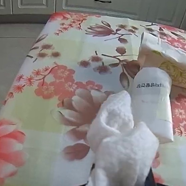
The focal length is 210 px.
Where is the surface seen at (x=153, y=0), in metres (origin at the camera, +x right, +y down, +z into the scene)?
(0.440, -0.741, 1.461)

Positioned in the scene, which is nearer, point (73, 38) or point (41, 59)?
point (41, 59)

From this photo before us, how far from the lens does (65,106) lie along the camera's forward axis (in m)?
0.215

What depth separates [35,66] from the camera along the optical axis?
0.257 metres

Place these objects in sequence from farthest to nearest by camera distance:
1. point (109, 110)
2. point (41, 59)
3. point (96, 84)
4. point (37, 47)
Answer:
point (37, 47), point (41, 59), point (96, 84), point (109, 110)

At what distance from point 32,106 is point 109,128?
11.8cm

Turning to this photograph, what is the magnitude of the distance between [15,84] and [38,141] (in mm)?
85

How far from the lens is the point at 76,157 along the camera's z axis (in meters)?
0.174

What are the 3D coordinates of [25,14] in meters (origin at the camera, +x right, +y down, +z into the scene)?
(-0.584, -0.680, 1.626)

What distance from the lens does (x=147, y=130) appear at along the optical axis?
11.9cm

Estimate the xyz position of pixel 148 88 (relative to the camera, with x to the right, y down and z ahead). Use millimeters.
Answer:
(57, -6, 207)

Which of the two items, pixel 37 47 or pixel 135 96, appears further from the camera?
pixel 37 47

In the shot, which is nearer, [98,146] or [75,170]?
[98,146]

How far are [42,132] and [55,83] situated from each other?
69 millimetres

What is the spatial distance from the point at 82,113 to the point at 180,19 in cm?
164.1

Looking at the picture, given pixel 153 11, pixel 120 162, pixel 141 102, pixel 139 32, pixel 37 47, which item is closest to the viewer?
pixel 120 162

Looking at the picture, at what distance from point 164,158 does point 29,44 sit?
1441 millimetres

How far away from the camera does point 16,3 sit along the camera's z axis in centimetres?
154.5

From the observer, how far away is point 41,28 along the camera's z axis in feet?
5.345

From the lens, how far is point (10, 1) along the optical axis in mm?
1534

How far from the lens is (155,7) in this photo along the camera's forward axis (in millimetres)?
1497

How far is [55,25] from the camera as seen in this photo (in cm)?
34.5

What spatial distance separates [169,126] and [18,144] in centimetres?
13.8
